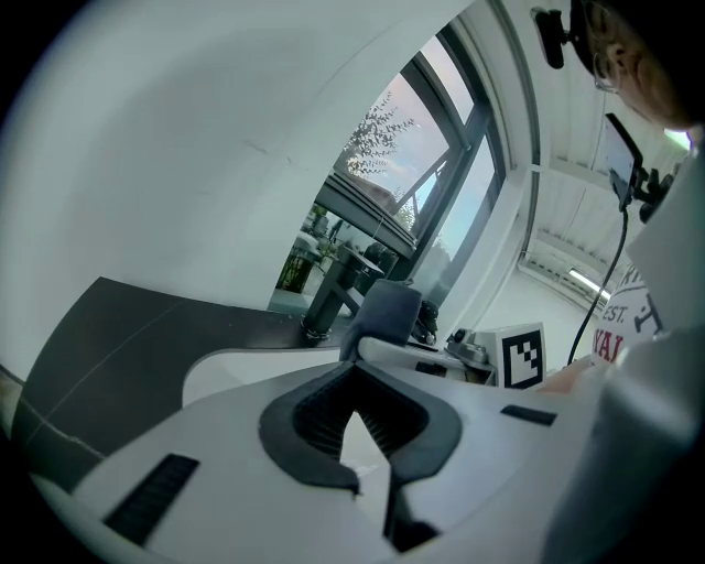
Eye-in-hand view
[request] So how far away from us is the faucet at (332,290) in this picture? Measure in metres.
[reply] 0.294
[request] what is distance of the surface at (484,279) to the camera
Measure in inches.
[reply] 54.9
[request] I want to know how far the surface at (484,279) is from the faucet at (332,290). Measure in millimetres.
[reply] 1725
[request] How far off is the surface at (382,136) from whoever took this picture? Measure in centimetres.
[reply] 59.0
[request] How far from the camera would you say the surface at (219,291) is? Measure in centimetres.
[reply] 26.4
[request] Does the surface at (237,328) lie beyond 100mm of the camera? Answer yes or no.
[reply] Yes.
